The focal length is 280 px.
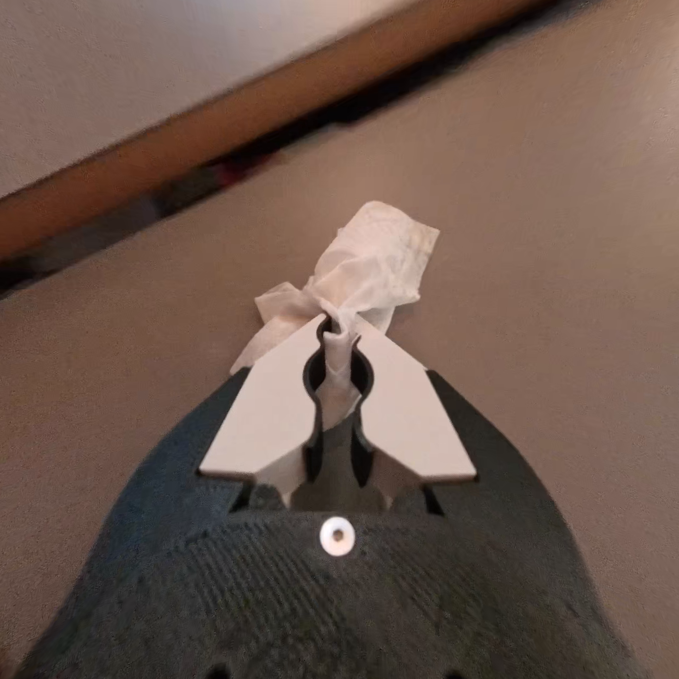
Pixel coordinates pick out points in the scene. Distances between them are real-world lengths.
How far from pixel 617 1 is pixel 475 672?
341mm

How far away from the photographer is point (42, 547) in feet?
0.510

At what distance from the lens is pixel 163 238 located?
179mm

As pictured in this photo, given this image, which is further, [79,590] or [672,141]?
[672,141]

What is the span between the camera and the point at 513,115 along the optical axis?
177mm

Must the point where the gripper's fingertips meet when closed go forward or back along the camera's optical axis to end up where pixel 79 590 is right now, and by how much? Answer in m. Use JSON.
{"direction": "back", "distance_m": 0.106}

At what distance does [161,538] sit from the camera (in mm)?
53

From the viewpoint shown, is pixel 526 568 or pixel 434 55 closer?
pixel 526 568

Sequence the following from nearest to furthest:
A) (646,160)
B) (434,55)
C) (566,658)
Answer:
(566,658) → (646,160) → (434,55)

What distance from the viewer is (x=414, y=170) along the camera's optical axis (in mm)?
176

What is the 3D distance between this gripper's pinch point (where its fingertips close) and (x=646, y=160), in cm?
20.3

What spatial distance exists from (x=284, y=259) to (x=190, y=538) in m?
0.149

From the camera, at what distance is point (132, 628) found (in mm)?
40

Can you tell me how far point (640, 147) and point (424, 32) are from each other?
147mm

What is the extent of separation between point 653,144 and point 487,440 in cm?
22.7

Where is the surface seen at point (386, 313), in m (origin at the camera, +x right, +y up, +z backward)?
(0.026, 0.014, -0.157)

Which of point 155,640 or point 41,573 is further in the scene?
point 41,573

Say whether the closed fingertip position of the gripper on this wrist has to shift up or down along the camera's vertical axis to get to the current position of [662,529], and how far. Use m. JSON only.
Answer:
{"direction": "down", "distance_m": 0.108}

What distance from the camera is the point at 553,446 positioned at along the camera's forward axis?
0.487ft

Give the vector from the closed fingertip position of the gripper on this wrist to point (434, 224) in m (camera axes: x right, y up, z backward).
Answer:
(0.057, 0.054, -0.017)

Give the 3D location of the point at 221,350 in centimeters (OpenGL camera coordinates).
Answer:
(-6.9, -0.7, -16.6)

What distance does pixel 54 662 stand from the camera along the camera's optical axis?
4.0cm

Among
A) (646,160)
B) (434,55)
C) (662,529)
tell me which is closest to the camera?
(662,529)

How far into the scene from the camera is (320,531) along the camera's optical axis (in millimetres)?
51

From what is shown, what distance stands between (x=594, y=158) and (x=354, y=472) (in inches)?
9.06

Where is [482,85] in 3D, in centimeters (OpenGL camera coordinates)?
(9.1, 16.2, -18.1)

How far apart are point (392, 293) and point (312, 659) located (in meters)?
0.136
